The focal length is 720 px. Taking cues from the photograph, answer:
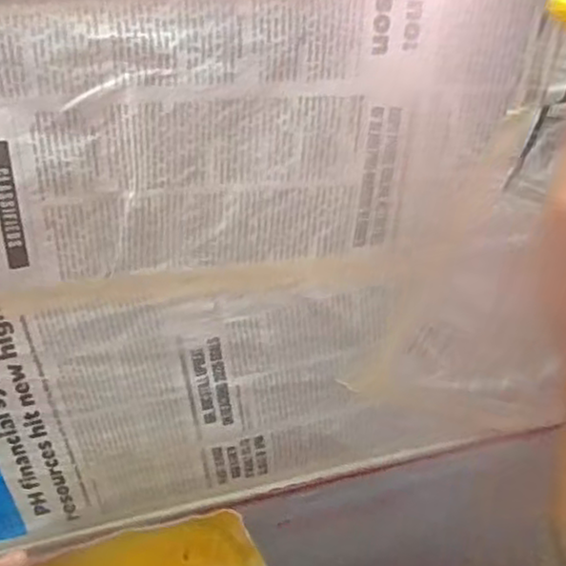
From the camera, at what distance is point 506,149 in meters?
0.450

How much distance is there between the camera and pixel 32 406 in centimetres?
43.6

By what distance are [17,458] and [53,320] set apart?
0.110 metres

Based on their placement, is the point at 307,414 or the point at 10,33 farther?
the point at 307,414

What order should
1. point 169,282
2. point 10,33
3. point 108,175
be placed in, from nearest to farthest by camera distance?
1. point 10,33
2. point 108,175
3. point 169,282

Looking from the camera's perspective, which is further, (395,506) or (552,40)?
(395,506)

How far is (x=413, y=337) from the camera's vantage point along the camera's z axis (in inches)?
19.45

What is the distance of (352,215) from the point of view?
0.441m

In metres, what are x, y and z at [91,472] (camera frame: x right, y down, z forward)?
(-0.133, 0.132, 0.476)

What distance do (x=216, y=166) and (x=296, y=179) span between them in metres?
0.048

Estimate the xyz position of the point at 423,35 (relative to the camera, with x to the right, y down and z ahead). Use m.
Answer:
(0.072, -0.130, 0.413)

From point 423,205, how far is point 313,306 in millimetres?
89

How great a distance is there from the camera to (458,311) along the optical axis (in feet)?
1.605

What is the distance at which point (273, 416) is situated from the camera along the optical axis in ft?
1.619

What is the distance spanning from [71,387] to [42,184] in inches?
5.28

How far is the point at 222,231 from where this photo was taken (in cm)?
41.9

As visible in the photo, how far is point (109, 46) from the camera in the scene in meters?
0.362

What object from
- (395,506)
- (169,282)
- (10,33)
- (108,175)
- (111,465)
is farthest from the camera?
(395,506)

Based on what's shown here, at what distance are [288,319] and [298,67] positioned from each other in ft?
0.494

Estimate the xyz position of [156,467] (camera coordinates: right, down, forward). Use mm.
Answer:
(-89, 130, 486)

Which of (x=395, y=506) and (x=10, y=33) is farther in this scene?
(x=395, y=506)

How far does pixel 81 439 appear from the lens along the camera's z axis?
1.512ft

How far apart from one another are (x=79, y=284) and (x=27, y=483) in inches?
6.34
